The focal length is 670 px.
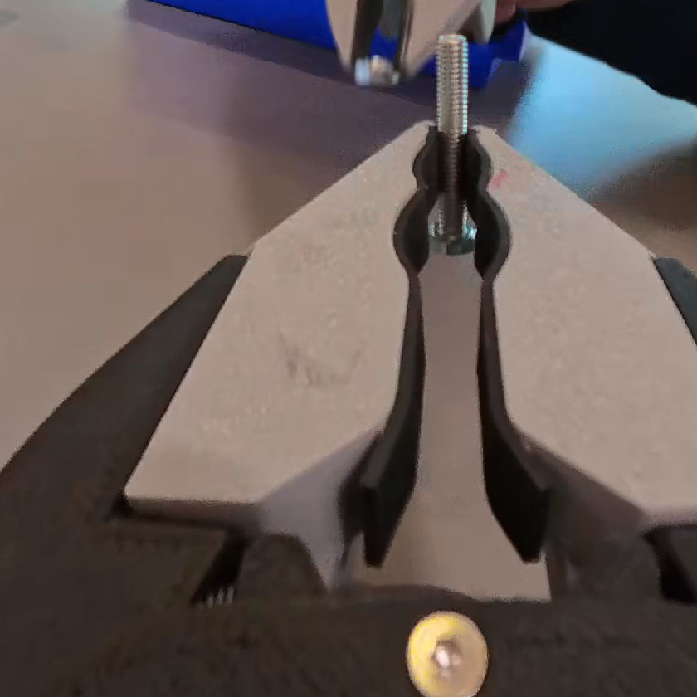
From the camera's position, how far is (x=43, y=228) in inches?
10.97

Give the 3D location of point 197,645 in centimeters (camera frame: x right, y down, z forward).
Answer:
(-1.0, 2.1, 5.9)

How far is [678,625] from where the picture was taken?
5.5 centimetres

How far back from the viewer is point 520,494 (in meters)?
0.076

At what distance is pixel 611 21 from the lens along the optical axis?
27.8 cm

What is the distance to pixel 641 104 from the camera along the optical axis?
40.8cm

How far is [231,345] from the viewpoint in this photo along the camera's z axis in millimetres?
87

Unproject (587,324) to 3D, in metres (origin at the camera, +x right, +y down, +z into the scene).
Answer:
(0.030, -0.003, 0.082)

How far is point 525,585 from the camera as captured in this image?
0.191m

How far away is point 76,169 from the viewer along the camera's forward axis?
0.308 meters

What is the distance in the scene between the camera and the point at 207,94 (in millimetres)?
365

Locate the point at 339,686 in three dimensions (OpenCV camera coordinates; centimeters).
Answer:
(0.0, 2.3, 5.6)
